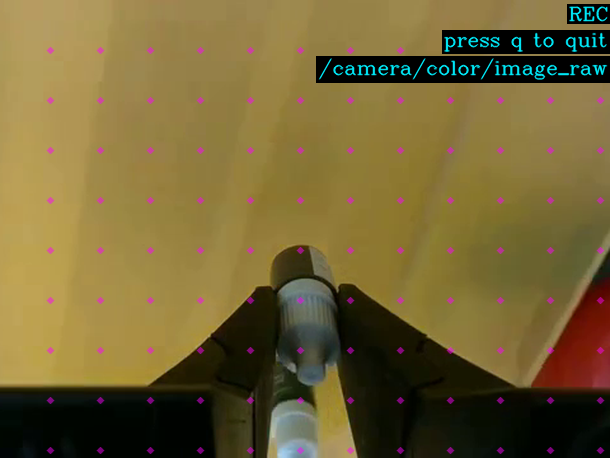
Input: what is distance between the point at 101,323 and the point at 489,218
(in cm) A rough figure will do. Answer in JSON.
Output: {"answer_cm": 16}
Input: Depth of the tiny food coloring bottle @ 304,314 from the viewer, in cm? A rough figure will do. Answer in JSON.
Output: {"answer_cm": 9}
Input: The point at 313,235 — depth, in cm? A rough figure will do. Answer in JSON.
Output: {"answer_cm": 16}
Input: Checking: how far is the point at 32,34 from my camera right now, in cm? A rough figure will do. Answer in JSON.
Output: {"answer_cm": 13}
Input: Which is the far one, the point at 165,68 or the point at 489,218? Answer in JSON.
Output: {"answer": "point at 489,218"}
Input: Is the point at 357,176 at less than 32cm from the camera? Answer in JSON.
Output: {"answer": true}
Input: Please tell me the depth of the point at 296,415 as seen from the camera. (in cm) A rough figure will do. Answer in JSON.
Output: {"answer_cm": 14}
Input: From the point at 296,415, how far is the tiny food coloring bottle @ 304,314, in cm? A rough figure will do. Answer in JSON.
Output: {"answer_cm": 7}
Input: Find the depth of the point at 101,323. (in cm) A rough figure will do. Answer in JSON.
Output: {"answer_cm": 17}
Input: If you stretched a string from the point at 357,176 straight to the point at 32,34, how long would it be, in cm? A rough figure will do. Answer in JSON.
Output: {"answer_cm": 12}
